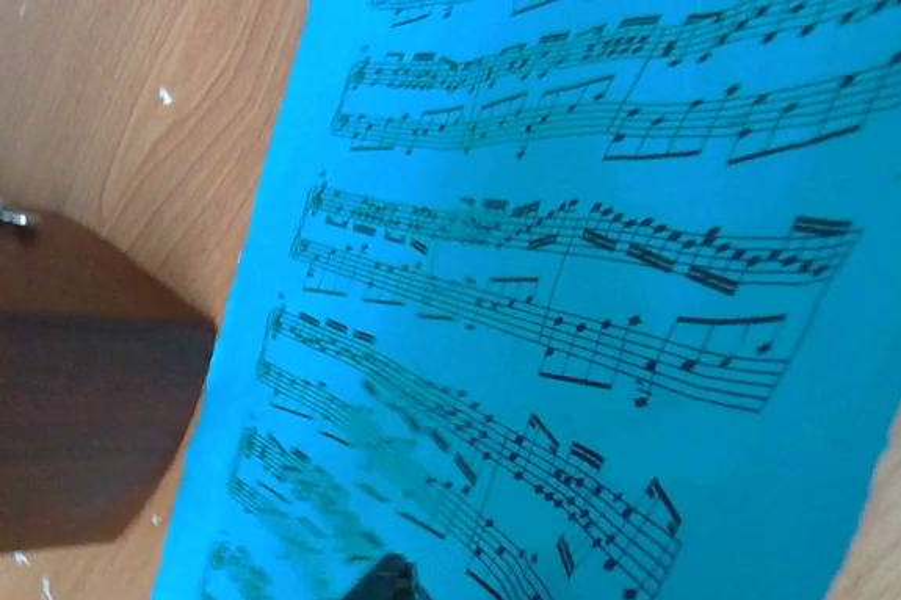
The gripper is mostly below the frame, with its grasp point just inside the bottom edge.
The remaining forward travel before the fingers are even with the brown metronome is 0.08 m.
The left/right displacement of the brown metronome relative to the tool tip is 0.12 m left.
